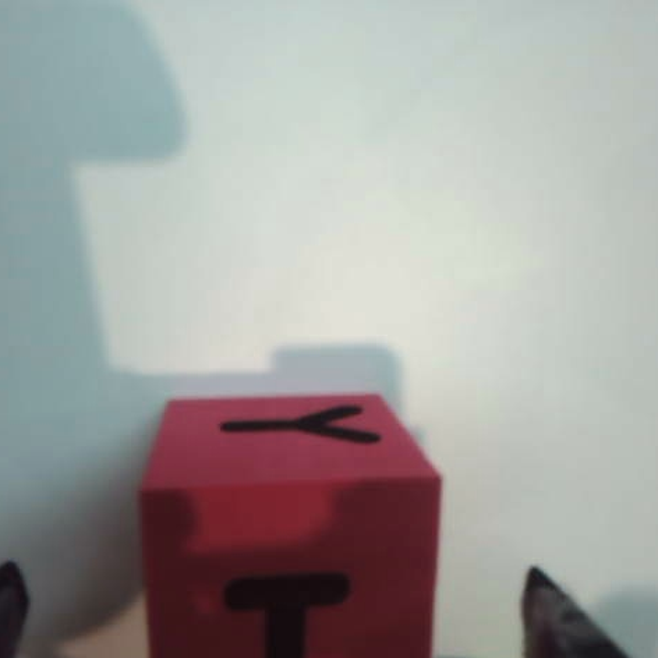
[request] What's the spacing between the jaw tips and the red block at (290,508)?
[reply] 14 millimetres
